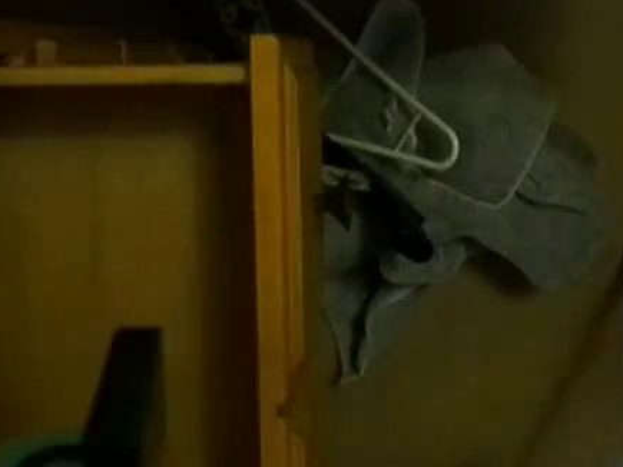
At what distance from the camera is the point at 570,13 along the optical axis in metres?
1.078

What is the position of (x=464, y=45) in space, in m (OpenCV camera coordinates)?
(0.157, -0.195, 1.096)

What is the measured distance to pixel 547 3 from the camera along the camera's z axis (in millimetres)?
1079

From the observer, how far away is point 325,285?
103.9 centimetres

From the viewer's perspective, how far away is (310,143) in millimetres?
522

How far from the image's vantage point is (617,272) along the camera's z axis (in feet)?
3.675

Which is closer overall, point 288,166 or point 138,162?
point 288,166

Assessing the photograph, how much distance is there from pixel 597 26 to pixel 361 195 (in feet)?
1.009

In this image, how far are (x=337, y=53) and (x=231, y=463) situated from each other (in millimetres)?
576

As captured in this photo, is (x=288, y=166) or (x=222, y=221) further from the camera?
(x=222, y=221)

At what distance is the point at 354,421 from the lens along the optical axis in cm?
118.6

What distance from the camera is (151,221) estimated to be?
59.4cm

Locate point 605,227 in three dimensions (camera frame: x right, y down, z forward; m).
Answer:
(0.281, -0.006, 1.028)

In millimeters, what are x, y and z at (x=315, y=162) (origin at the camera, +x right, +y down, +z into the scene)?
(2, -36, 541)

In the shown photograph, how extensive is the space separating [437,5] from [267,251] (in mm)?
675

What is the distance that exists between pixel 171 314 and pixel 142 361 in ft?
1.523

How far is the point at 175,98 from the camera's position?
57.5 centimetres

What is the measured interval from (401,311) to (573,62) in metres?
0.308

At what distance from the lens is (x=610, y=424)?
1.145 metres

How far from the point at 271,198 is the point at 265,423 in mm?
106
